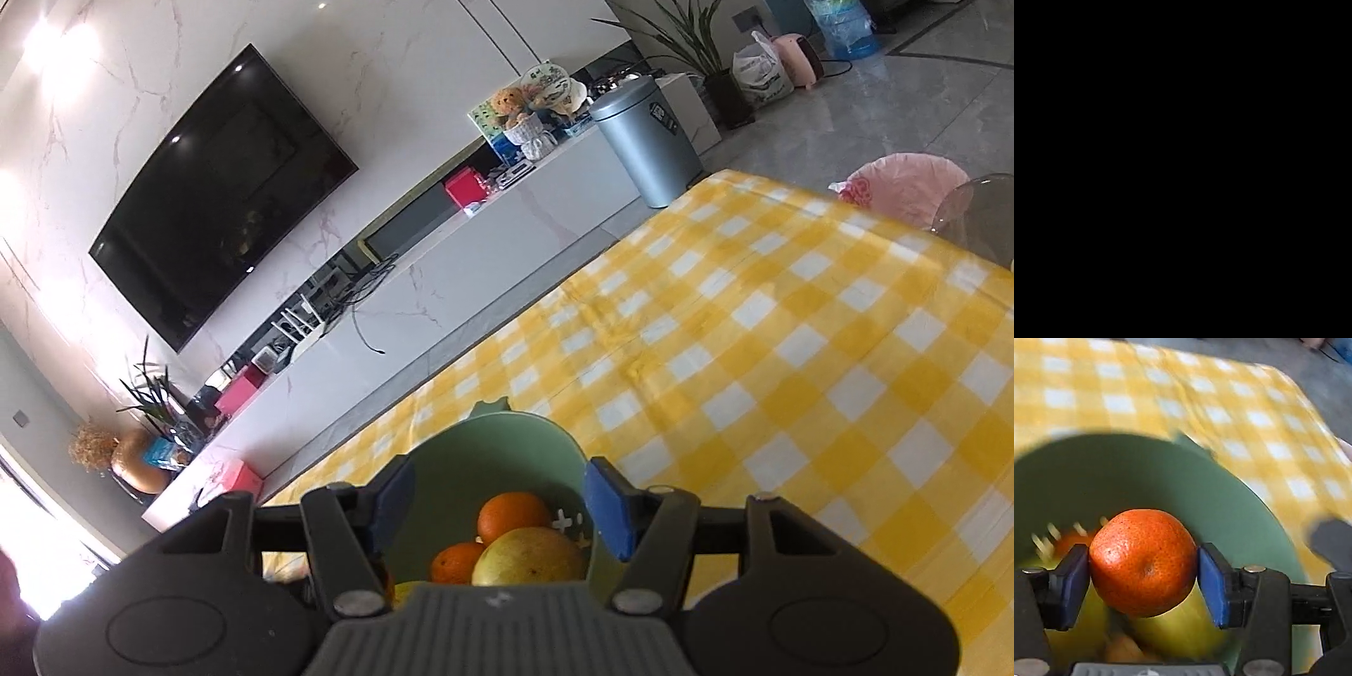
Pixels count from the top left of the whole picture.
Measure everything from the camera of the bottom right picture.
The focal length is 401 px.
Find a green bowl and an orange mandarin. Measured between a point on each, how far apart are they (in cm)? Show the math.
Green bowl: pixel (1103, 475), depth ≈ 26.0 cm
Orange mandarin: pixel (1142, 562), depth ≈ 13.0 cm
Offset across the image ≈ 3.5 cm
Depth offset = 26.0 − 13.0 = 13.0 cm
Total distance = √(offset across the image² + depth offset²) = √(3.5² + 13.0²) = 13.5 cm
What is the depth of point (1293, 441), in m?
0.47
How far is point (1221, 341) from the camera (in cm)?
162.2
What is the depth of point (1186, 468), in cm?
26.9
